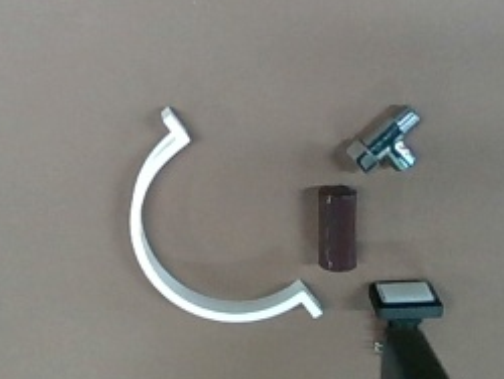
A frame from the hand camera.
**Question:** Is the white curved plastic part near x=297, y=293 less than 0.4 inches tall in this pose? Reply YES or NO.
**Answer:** NO

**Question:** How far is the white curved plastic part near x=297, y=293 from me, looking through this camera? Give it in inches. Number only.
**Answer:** 23.9

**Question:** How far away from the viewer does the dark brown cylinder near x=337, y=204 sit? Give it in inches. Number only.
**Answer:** 23.0

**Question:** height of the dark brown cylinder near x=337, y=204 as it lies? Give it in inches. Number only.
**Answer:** 1.2

